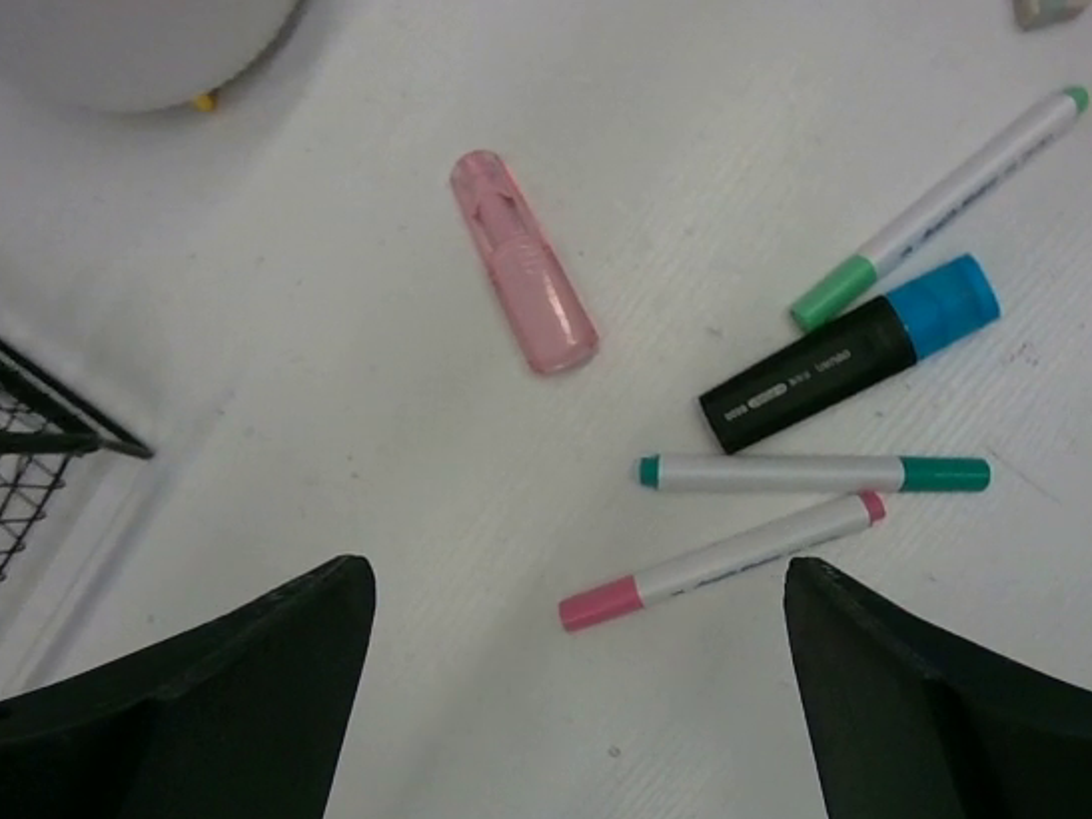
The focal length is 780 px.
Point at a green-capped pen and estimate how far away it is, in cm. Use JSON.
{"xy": [941, 206], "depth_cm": 27.1}
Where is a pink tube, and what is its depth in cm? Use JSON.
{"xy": [524, 262], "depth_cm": 27.6}
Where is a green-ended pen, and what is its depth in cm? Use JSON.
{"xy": [815, 474], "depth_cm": 27.9}
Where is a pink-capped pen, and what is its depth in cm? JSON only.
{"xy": [721, 562], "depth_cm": 28.5}
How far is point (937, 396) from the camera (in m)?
0.278
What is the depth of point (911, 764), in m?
0.088
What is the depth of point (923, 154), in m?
0.274
